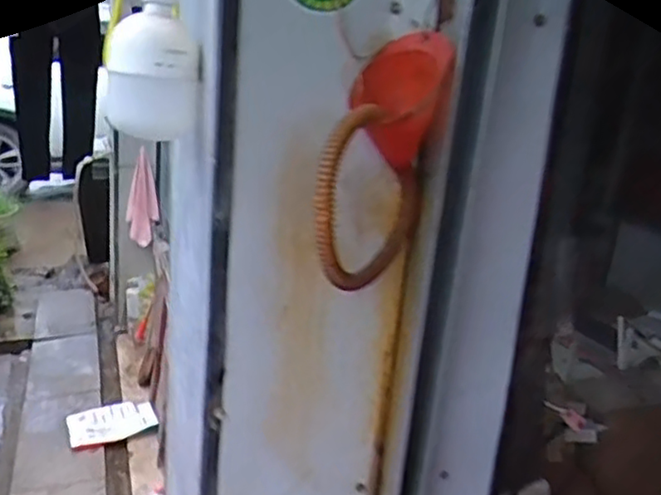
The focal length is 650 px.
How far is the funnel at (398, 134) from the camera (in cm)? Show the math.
Edge pixels: (408, 33), (347, 291)
Physical size ≈ 26.8 cm
Size in pixels = √((408 - 347)² + (291 - 33)²) = 265 px
Distance from the camera = focal length × physical size / size in pixels = 650 × 26.8 / 265 = 65.7 cm
